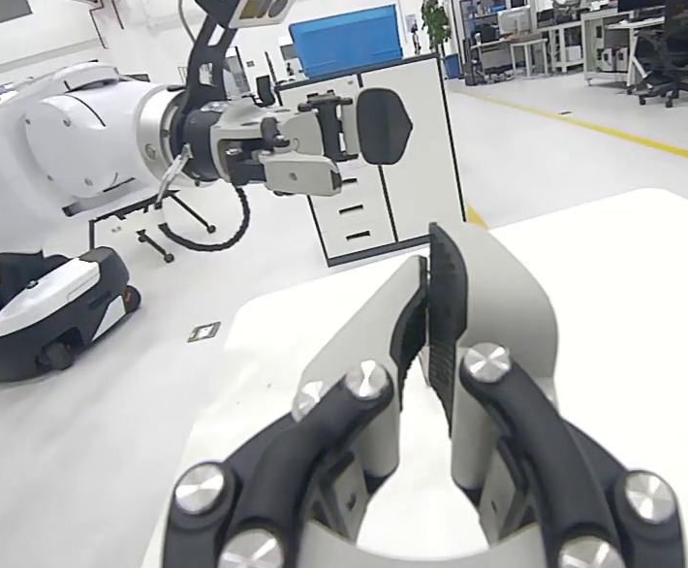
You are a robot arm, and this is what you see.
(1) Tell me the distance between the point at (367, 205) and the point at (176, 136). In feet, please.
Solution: roughly 6.3 feet
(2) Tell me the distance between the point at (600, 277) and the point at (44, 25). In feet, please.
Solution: roughly 26.2 feet
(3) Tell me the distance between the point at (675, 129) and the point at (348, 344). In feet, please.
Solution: roughly 12.9 feet
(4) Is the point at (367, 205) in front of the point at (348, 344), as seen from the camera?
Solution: no
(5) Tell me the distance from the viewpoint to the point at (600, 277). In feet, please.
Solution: roughly 1.4 feet
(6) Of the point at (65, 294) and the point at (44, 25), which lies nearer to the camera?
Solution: the point at (65, 294)
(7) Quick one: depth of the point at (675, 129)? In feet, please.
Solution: roughly 9.8 feet
